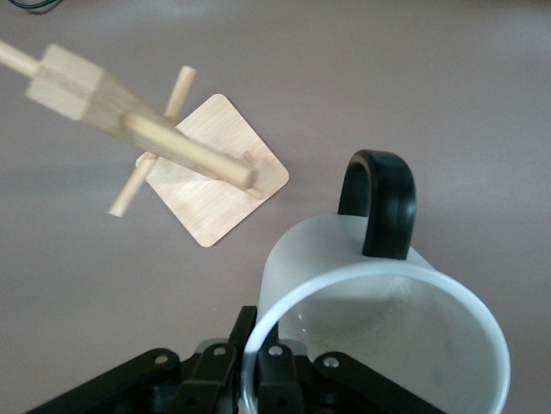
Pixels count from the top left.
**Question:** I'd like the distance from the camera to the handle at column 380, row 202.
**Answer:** 113 mm

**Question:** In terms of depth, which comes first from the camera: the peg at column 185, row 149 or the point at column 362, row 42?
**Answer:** The peg at column 185, row 149

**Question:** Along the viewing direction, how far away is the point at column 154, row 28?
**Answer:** 473 mm

